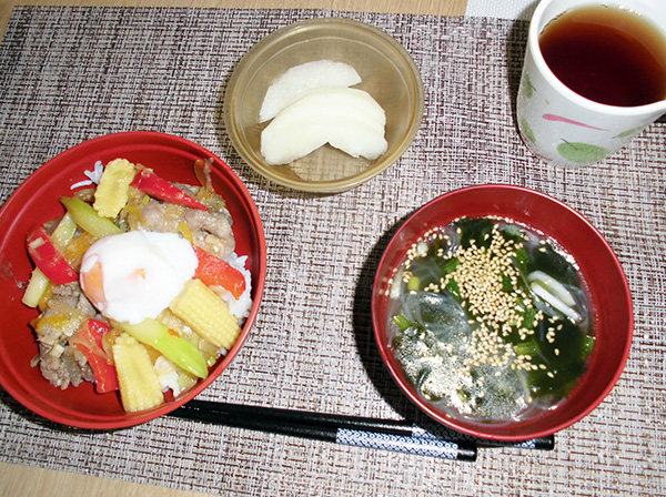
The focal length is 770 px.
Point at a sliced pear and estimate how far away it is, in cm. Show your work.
Pixel: (326, 125)
Edges: (261, 137), (385, 117)
Span in pixels = √((385 − 261)² + (137 − 117)²) = 126 px
Actual span ≈ 6.4 cm
Distance from the camera = focal length × actual span / span in pixels = 770 × 6.4 / 126 = 39.1 cm
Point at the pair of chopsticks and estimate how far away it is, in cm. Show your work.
Pixel: (350, 430)
Edges: (173, 411), (550, 447)
Span in pixels = √((550 − 173)² + (447 − 411)²) = 379 px
Actual span ≈ 18.3 cm
Distance from the camera = focal length × actual span / span in pixels = 770 × 18.3 / 379 = 37.2 cm
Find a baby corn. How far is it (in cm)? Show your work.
Pixel: (135, 375)
Edges: (122, 333), (147, 408)
Span in pixels = √((147 − 122)² + (408 − 333)²) = 79 px
Actual span ≈ 3.7 cm
Distance from the camera = focal length × actual span / span in pixels = 770 × 3.7 / 79 = 36.1 cm
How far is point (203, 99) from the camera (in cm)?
44.7
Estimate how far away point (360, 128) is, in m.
0.391
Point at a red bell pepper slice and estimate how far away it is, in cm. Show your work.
Pixel: (163, 190)
Edges: (134, 175), (207, 210)
Span in pixels = √((207 − 134)² + (210 − 175)²) = 81 px
Actual span ≈ 4.0 cm
Distance from the camera = focal length × actual span / span in pixels = 770 × 4.0 / 81 = 38.0 cm
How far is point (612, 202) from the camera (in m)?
0.411
